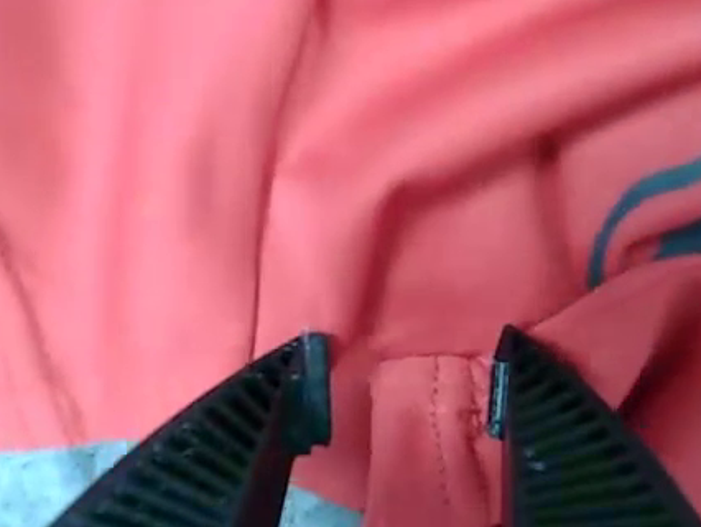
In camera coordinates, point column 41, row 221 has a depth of 13 centimetres.
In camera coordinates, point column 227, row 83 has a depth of 11 centimetres.
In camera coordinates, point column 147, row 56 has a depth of 12 centimetres.
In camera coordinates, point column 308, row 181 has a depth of 12 centimetres.
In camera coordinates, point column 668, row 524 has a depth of 9 centimetres.
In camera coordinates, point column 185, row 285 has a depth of 13 centimetres.
